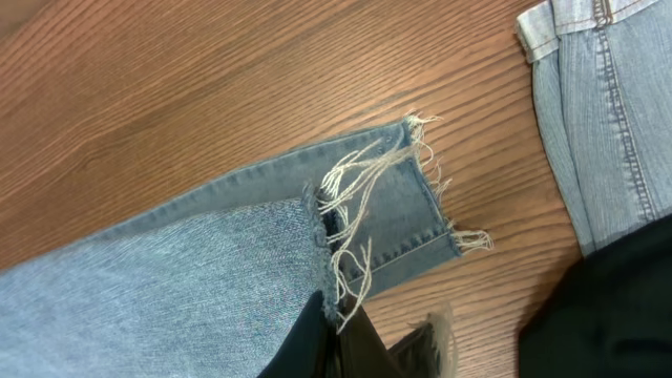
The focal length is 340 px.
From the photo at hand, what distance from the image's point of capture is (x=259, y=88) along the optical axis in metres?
0.310

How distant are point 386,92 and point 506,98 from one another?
93mm

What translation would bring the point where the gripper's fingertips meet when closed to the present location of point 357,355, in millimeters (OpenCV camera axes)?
(5, -5, -35)

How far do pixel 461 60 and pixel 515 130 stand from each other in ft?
0.227

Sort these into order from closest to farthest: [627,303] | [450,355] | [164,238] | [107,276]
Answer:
[627,303] → [450,355] → [164,238] → [107,276]

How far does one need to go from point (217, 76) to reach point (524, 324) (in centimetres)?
34.1

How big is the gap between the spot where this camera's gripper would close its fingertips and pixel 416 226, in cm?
19.8

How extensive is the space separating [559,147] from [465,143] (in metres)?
0.066

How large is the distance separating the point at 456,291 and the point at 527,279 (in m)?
0.055

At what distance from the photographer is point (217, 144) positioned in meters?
0.323

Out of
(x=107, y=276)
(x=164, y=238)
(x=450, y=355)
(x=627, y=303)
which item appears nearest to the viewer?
(x=627, y=303)

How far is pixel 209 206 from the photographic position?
0.327m

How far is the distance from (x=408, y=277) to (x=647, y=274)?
0.528 feet

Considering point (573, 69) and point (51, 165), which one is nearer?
point (573, 69)

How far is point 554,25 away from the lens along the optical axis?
9.45 inches

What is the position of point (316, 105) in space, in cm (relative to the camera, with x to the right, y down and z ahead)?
(-1.4, -7.2, 29.8)

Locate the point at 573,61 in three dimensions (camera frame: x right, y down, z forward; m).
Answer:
(0.171, -0.090, 0.240)

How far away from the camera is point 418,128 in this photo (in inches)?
11.00

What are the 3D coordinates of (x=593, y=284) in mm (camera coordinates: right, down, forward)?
(187, 69, 241)

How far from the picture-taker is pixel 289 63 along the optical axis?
0.302m

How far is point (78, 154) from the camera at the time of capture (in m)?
0.363

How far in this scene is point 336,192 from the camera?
0.292m

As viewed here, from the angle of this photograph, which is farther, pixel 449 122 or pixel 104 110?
pixel 104 110

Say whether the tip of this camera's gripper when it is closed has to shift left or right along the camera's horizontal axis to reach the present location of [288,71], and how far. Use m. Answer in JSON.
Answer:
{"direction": "left", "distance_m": 0.039}

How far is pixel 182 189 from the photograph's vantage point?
13.20 inches

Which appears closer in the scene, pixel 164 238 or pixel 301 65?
pixel 301 65

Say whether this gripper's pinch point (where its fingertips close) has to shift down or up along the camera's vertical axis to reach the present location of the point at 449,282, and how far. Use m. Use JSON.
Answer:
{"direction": "down", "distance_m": 0.044}
